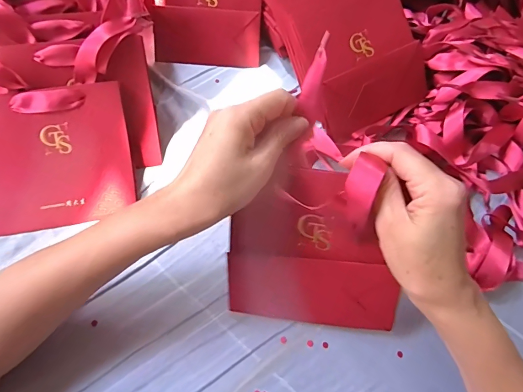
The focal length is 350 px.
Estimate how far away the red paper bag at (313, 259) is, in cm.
28.1
